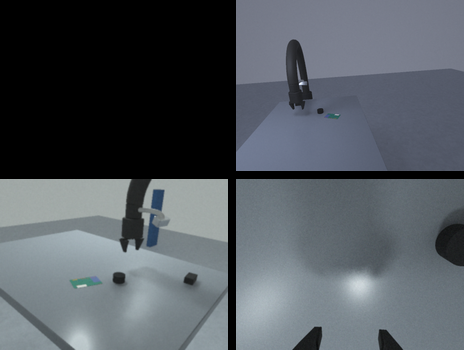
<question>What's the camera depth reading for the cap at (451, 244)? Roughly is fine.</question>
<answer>15 centimeters</answer>
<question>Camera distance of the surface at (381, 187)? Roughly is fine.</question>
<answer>15 centimeters</answer>
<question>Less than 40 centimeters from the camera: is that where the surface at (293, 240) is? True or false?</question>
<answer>true</answer>
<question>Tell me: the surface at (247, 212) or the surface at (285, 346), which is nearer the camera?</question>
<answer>the surface at (247, 212)</answer>
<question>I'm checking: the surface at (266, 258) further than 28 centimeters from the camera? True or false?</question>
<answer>false</answer>
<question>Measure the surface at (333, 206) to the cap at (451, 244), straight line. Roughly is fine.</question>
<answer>12 centimeters</answer>
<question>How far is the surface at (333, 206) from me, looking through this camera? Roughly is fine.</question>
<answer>16 centimeters</answer>
